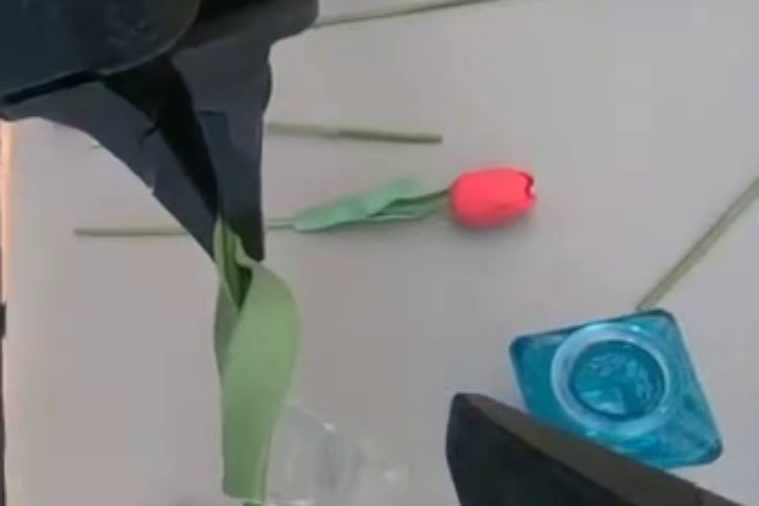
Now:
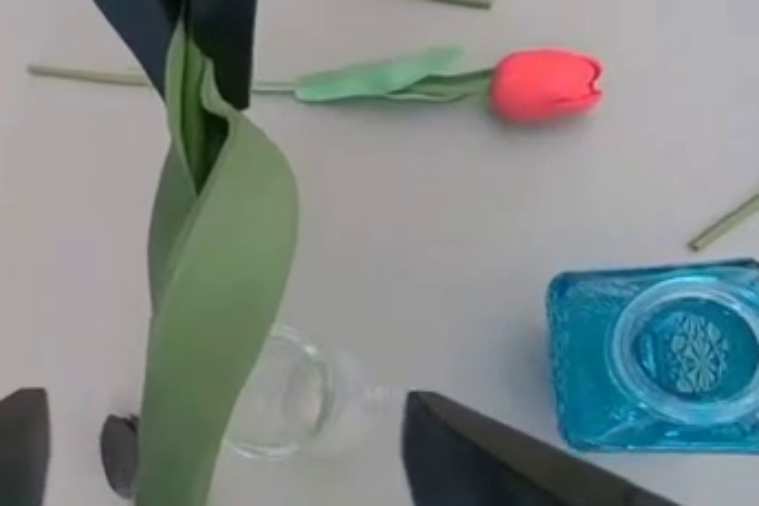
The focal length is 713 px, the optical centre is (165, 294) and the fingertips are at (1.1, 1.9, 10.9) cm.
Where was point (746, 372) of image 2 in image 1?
[659, 393]
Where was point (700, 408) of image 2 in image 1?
[631, 425]
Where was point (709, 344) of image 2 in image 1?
[628, 374]
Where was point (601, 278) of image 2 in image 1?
[546, 336]
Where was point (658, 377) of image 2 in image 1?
[595, 405]
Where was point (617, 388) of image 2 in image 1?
[568, 420]
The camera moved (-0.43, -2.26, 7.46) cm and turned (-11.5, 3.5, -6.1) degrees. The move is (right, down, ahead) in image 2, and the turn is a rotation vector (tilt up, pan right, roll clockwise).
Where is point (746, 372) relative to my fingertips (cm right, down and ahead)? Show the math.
Match in image 1: (659, 393)
Lens distortion: small
With the camera's turn undone = (659, 393) rotated by (11.5, -3.5, 6.1) degrees = (586, 295)
Parallax in x = 586 − 746 = -160 px
Pixels from centre = 586 − 165 = 421 px
Depth = (focal length × move right − pixels from centre × move ahead) ÷ parallax = (713 × (-0.43) − 421 × 7.46) ÷ (-160) = (-306.59 − 3140.66) ÷ (-160) = -3447.25 ÷ (-160) = 21.5 cm
Right of the camera ≈ 17.8 cm
Down from the camera ≈ 2.4 cm
Offset = (right, down, depth) − fingertips = (17.8, 2.4, 21.5) − (1.1, 1.9, 10.9) = (16.7, 0.5, 10.6) cm
Would the fingertips close on that exact spot? no
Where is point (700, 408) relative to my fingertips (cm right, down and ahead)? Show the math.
Match in image 1: (631, 425)
Lens distortion: small
With the camera's turn undone = (631, 425) rotated by (11.5, -3.5, 6.1) degrees = (554, 322)
Parallax in x = 554 − 700 = -146 px
Pixels from centre = 554 − 165 = 389 px
Depth = (focal length × move right − pixels from centre × move ahead) ÷ parallax = (713 × (-0.43) − 389 × 7.46) ÷ (-146) = (-306.59 − 2901.94) ÷ (-146) = -3208.53 ÷ (-146) = 22.0 cm
Right of the camera ≈ 16.7 cm
Down from the camera ≈ 3.6 cm
Offset = (right, down, depth) − fingertips = (16.7, 3.6, 22.0) − (1.1, 1.9, 10.9) = (15.6, 1.7, 11.1) cm
Would the fingertips close on that exact spot? no
